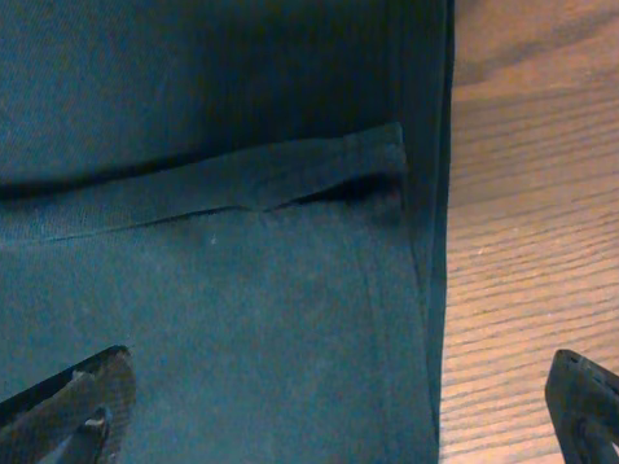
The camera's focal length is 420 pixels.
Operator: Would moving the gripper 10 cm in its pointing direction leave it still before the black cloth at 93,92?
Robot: No
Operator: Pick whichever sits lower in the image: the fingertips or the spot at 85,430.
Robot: The spot at 85,430
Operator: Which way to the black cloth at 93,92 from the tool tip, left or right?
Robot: Left
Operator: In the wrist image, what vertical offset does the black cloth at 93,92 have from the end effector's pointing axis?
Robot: 5.5 cm up
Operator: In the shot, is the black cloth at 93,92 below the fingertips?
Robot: No
